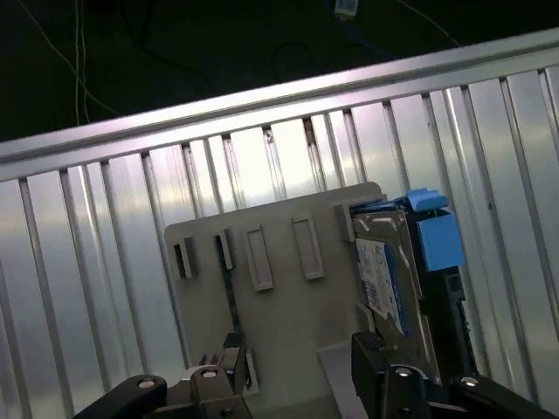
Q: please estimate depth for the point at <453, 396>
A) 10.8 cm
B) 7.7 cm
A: A
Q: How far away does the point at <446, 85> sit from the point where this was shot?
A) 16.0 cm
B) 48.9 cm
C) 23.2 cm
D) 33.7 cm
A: D
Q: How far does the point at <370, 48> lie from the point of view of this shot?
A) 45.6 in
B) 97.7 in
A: A
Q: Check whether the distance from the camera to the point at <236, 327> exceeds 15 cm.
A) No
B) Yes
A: B
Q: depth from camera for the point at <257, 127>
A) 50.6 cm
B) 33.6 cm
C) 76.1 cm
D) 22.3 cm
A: B
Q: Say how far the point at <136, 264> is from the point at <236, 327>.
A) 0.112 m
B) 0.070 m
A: A
